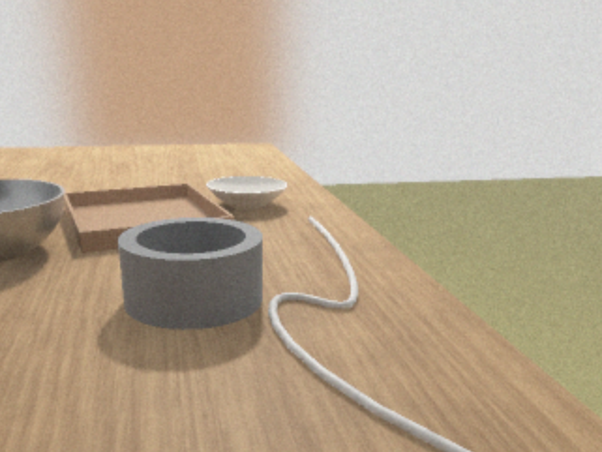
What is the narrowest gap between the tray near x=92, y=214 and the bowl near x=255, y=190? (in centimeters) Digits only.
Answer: 0.8
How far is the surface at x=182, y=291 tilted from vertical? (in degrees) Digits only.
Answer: 0
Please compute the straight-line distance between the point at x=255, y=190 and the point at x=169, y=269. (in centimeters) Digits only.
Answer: 35.7
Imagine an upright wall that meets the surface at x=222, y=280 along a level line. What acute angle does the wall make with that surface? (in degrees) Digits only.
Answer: 0
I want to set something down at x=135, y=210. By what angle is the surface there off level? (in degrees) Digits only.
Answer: 1
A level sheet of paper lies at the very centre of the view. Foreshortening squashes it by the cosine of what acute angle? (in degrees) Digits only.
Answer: 74
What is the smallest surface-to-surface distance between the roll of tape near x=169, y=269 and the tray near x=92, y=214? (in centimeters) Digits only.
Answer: 8.8
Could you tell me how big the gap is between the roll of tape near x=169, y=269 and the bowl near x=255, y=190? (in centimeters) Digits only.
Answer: 17.9
